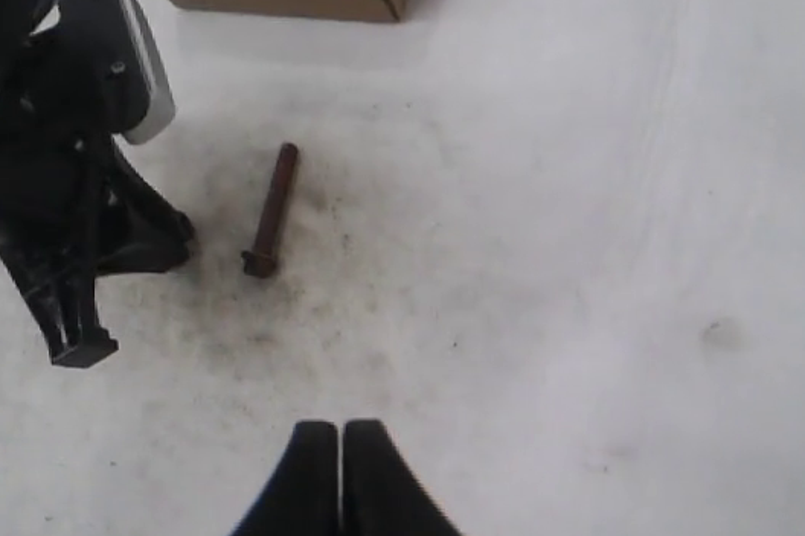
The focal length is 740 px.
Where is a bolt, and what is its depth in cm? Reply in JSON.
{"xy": [262, 258], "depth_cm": 39.1}
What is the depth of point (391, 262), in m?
0.382
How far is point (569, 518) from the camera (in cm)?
32.3
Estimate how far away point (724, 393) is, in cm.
31.5
